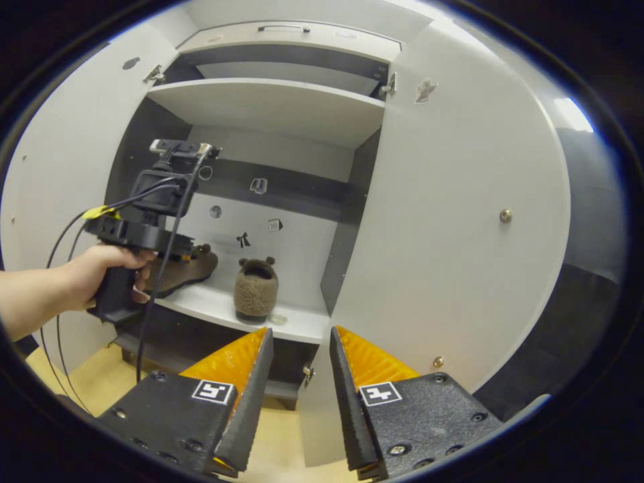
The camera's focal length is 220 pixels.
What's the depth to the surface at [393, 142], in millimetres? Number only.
254
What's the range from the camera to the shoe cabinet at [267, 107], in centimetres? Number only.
36.9
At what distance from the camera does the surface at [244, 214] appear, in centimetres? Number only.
55.7
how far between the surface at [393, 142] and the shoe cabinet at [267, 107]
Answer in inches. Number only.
11.7
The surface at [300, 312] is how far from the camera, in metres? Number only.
0.412
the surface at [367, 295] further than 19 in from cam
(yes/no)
no
